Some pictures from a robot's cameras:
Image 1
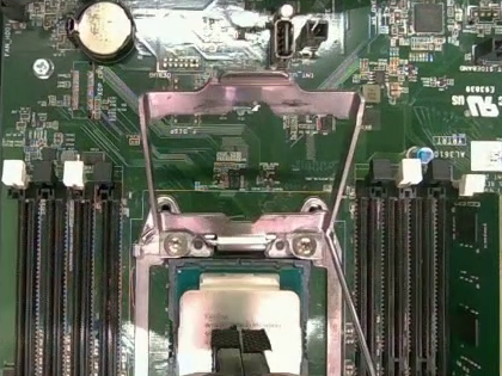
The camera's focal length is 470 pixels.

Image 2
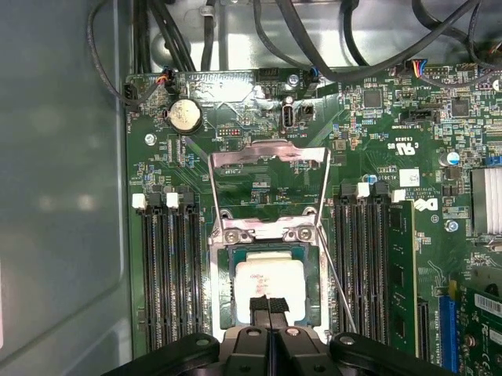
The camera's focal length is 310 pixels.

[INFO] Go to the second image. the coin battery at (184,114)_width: 22 millimeters
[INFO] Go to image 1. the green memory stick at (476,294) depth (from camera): 155 millimeters
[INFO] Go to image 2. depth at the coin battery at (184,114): 198 millimeters
